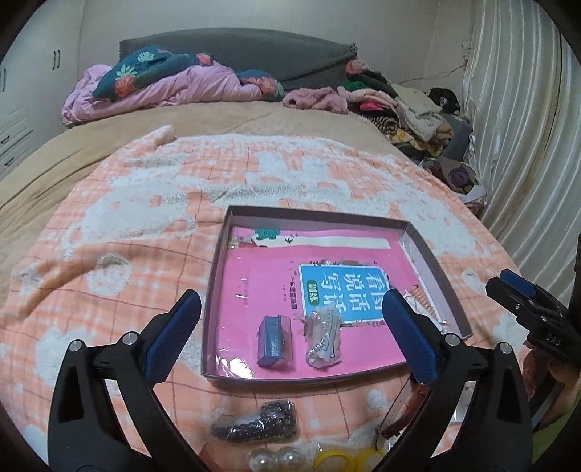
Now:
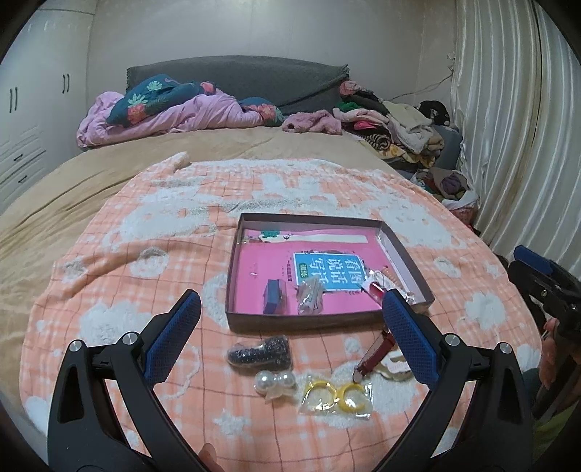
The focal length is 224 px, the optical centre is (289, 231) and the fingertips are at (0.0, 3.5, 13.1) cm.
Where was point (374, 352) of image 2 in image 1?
[401, 407]
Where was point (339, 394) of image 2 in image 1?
[356, 463]
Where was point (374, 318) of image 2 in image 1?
[403, 364]
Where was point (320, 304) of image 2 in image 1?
[338, 351]
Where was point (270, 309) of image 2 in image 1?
[268, 362]
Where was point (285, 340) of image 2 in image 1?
[290, 408]
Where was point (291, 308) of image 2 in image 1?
[297, 354]
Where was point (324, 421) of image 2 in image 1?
out of view
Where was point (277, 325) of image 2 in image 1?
[277, 385]
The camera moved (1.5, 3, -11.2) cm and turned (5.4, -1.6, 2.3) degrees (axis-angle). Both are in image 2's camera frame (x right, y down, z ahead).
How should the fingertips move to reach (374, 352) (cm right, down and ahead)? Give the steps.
In image 1: (401, 407)
Lens distortion: too large to triangulate
Depth by eye ~ 23.3 cm
Right of the camera ~ 10.4 cm
Down from the camera ~ 15.0 cm
From the fingertips = (right, down, depth) - fingertips = (10.4, 15.0, 23.3) - (0.0, 3.5, 13.1) = (10.4, 11.5, 10.2) cm
Is that point where the fingertips would close? no
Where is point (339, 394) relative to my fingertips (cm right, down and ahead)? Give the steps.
In image 1: (356, 463)
Lens distortion: too large to triangulate
Depth by eye ~ 19.9 cm
Right of the camera ~ 5.6 cm
Down from the camera ~ 18.5 cm
From the fingertips = (right, down, depth) - fingertips = (5.6, 18.5, 19.9) - (0.0, 3.5, 13.1) = (5.6, 15.0, 6.8) cm
Is that point where the fingertips would close? no
